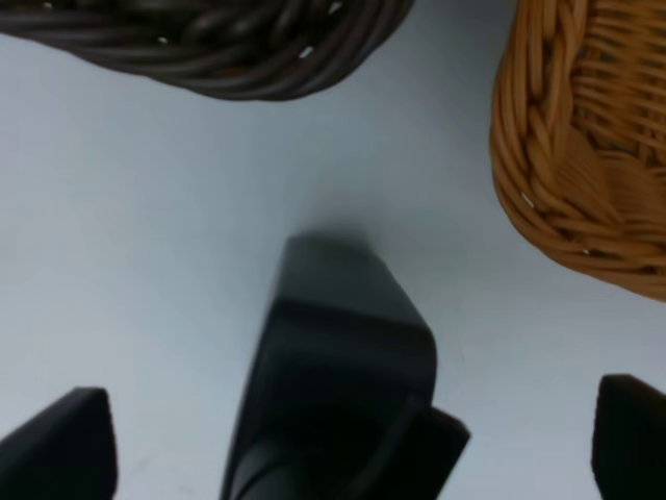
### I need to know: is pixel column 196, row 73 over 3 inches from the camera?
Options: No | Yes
Yes

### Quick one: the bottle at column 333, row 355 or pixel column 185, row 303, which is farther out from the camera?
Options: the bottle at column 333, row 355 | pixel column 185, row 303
pixel column 185, row 303

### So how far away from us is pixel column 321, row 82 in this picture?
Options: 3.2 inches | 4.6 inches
4.6 inches

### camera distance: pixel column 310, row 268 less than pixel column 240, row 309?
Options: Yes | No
Yes

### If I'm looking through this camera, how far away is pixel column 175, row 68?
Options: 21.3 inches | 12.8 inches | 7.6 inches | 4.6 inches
4.6 inches

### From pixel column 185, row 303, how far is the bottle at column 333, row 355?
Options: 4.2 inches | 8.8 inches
4.2 inches

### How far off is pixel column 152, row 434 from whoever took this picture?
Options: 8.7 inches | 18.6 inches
8.7 inches

